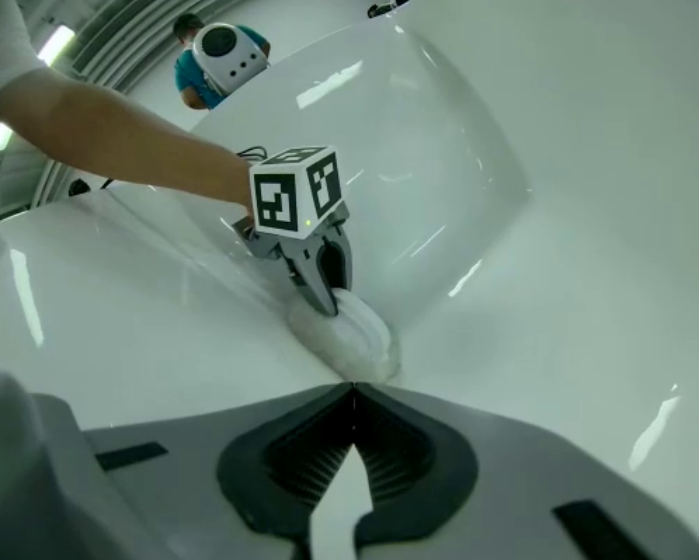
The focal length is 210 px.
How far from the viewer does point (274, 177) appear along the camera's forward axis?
7.12 inches

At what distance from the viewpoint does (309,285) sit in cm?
25.6

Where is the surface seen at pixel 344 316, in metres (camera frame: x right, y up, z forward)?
(-0.007, -0.050, 0.289)

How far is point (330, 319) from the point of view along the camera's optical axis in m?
0.29

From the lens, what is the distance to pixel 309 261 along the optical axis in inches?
9.78

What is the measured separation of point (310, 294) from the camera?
266 mm

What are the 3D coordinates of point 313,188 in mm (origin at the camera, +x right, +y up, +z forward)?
(-34, 85, 189)

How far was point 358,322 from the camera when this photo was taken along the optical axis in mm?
287

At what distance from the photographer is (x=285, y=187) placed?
18.2 centimetres

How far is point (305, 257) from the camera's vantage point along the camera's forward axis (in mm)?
244

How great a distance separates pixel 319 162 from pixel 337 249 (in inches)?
5.00

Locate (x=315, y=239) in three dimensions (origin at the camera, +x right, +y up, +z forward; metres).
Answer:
(-0.041, 0.048, 0.250)

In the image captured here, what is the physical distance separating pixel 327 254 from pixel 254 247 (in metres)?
0.10

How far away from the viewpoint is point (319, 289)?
0.27m
